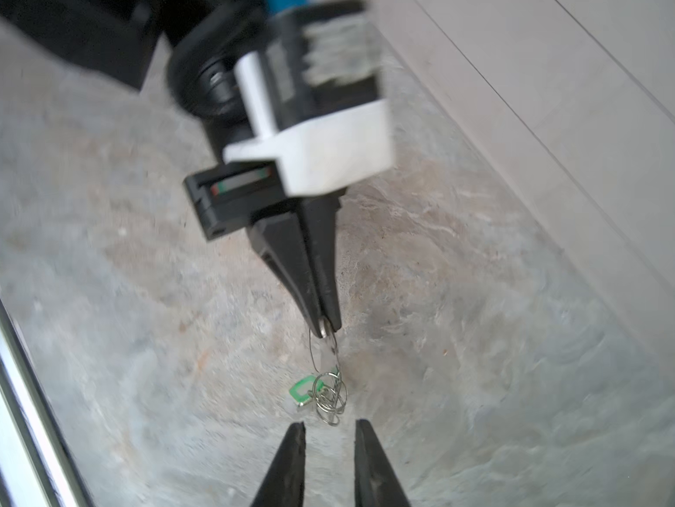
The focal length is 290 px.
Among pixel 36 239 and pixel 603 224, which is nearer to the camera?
pixel 36 239

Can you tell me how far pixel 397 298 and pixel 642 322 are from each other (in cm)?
43.0

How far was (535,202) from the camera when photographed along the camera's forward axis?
1.860 ft

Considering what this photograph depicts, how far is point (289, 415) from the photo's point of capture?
326mm

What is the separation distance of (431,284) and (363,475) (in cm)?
40.5

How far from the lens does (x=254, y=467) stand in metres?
0.297

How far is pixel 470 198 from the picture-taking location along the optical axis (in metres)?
0.543

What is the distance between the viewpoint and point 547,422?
42.6 cm

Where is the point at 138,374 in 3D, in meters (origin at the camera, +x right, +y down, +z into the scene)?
(-0.213, 0.120, 0.296)

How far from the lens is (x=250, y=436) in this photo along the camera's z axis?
0.307m

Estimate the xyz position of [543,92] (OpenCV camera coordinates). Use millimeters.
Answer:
(325, -237, 500)

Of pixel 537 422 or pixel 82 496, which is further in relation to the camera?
pixel 537 422

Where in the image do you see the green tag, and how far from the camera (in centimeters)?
[298,393], 33.8 centimeters

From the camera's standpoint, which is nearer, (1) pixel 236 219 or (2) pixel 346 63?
(2) pixel 346 63

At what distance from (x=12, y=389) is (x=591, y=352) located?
30.27 inches

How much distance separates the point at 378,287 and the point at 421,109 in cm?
36.4

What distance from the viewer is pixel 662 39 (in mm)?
392

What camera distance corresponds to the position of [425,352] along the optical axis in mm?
407
